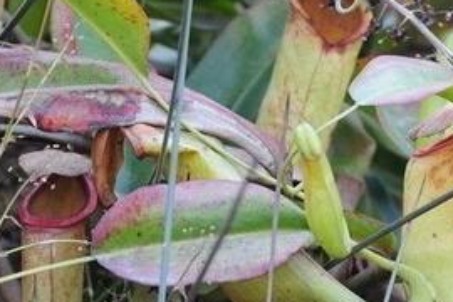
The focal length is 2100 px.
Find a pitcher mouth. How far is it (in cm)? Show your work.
Pixel: (57, 202)
Endpoints: (17, 215), (96, 190)
Span in the image = sqrt((96 - 17)**2 + (215 - 190)**2) = 83 px
Physical span ~ 3.3 cm
Depth = focal length * physical span / span in the image = 2100 * 3.3 / 83 = 83.5 cm
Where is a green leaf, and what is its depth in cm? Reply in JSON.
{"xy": [26, 98], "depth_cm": 82.4}
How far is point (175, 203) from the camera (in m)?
0.80
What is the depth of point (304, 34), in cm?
87.5
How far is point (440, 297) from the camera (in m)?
0.82
